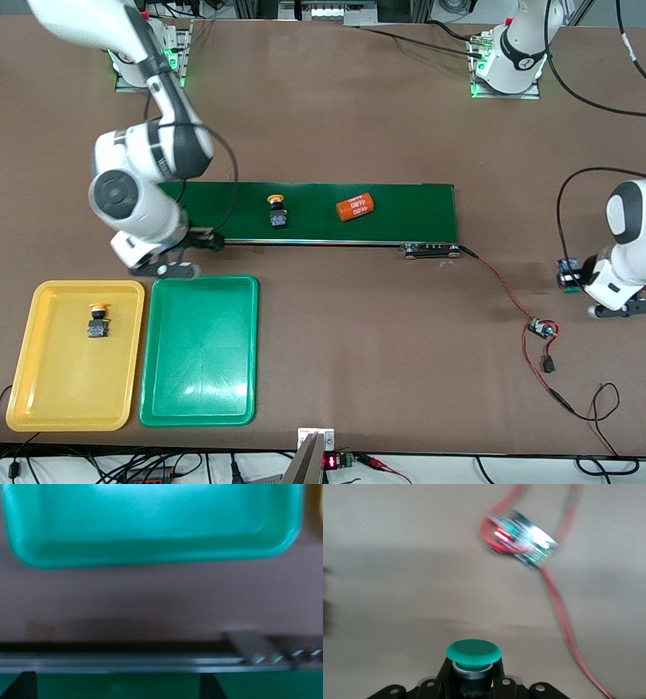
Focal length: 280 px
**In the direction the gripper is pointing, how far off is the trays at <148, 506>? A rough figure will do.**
11 centimetres

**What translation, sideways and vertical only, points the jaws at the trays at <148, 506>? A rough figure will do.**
right: 2 centimetres and up: 12 centimetres

